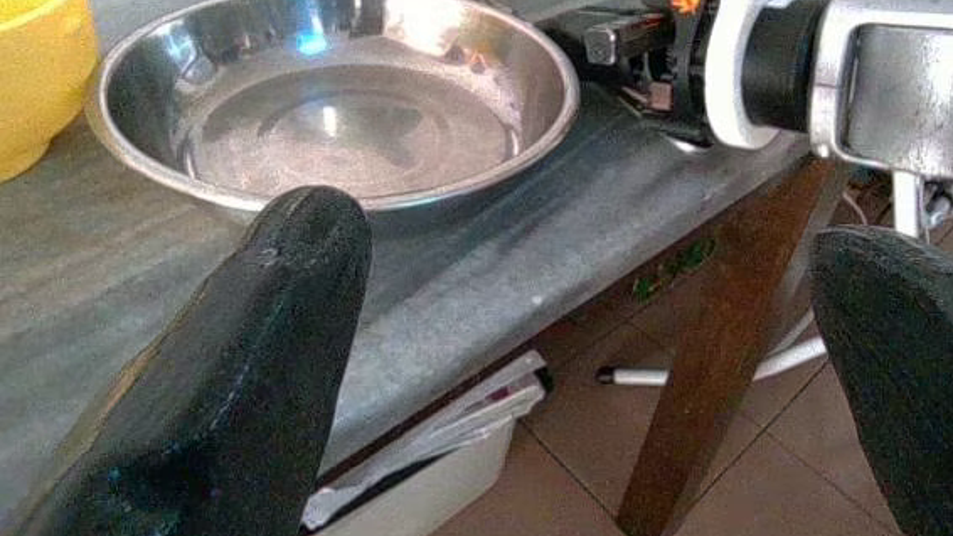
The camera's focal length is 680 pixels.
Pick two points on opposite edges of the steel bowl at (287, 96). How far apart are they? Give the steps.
True size ~ 15.4 cm
Edges: (93, 94), (580, 100)
Apparent size = sqrt((580 - 93)**2 + (100 - 94)**2) = 487 px
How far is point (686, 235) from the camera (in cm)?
25.1
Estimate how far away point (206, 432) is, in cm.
5.7
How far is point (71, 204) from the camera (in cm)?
21.4
